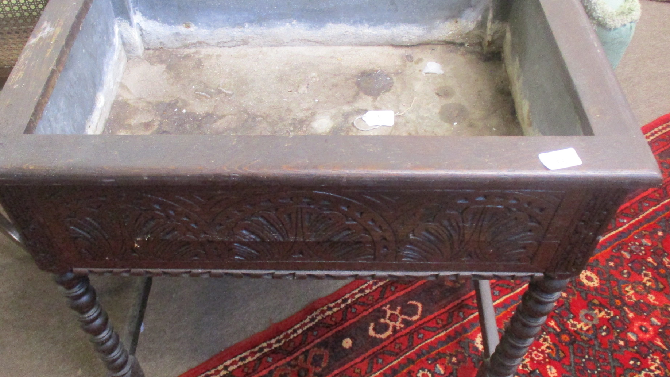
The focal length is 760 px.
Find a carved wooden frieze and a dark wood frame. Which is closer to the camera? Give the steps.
Carved wooden frieze: pixel (281, 227), depth ≈ 85.1 cm
Dark wood frame: pixel (313, 162), depth ≈ 76.9 cm
Comparison: 76.9 < 85.1
Closer to the camera: dark wood frame
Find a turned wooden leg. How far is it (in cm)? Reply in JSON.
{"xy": [517, 340], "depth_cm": 99.8}
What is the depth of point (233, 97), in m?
1.11
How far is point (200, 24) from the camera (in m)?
1.18
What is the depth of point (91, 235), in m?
0.87
